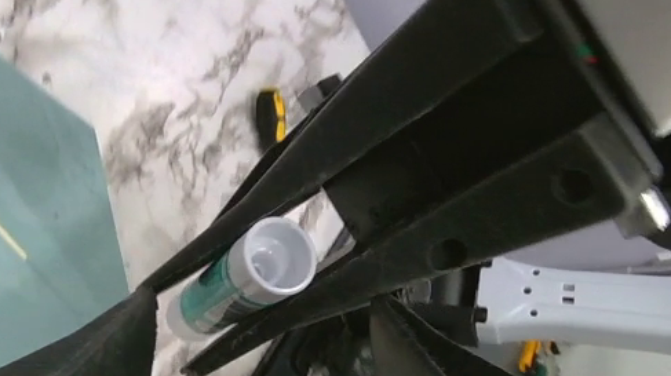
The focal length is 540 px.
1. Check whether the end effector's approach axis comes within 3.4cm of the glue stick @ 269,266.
Yep.
